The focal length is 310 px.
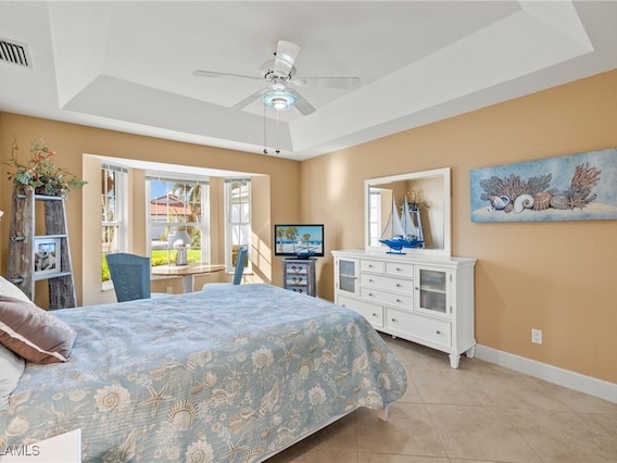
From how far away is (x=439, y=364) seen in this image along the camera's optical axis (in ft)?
9.67

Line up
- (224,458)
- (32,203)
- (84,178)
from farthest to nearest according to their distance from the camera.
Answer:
(84,178) → (32,203) → (224,458)

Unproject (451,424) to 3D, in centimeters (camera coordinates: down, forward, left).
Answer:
(130, 207, -96)

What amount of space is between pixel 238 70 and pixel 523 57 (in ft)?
7.67

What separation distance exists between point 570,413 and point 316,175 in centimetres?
410

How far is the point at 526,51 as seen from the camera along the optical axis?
2315mm

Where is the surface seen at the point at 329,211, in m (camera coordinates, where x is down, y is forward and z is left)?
(-0.32, 4.92, -0.34)

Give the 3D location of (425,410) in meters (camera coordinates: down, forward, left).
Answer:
(1.30, 2.23, -0.85)

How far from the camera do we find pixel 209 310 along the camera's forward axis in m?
2.19

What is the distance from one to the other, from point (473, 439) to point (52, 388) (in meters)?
2.24

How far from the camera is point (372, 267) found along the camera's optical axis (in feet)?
11.8

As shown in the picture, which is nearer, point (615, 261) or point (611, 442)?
point (611, 442)

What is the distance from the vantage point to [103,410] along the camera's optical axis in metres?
1.21

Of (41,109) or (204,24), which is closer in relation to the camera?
(204,24)

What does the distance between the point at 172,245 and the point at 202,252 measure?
0.65 metres

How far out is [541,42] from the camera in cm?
223

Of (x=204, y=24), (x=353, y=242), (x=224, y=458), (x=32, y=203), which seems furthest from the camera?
(x=353, y=242)

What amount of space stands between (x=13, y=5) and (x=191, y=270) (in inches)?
113

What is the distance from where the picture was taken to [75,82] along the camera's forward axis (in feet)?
9.14

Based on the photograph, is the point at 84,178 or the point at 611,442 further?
the point at 84,178

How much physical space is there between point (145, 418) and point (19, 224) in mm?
2527

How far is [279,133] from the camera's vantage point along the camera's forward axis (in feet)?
14.7

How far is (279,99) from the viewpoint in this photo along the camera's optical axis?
2382 mm
